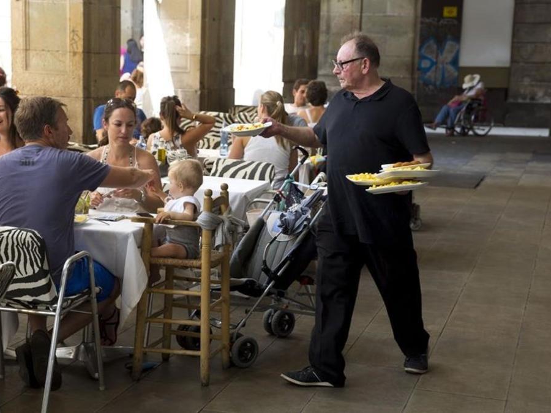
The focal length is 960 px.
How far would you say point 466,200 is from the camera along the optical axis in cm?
1132

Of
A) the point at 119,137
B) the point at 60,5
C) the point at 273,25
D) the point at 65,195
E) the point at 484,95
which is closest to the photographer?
the point at 65,195

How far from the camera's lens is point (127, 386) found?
461 centimetres

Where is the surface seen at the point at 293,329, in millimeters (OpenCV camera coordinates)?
(106, 725, 5647)

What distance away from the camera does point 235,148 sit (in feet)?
25.1

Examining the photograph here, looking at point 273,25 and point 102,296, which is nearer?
point 102,296

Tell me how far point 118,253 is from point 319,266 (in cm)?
98

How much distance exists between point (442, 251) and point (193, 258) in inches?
151

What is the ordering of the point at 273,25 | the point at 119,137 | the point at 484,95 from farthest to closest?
1. the point at 484,95
2. the point at 273,25
3. the point at 119,137

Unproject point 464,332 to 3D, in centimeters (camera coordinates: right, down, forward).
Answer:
(112, 75, 573)

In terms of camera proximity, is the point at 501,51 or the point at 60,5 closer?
the point at 60,5

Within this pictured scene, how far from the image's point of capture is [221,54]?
1269 cm

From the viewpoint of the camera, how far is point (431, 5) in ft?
79.0

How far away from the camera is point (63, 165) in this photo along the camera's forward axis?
4274 mm

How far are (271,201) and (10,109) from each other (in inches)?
65.2

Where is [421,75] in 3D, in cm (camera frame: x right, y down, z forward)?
(375, -336, 2472)

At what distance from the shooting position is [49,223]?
14.0 feet

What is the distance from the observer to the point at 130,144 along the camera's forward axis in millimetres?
5660

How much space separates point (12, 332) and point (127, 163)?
135 cm

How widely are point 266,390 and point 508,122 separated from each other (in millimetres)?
20316

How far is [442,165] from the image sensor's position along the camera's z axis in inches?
592

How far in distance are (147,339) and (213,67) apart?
7870 mm
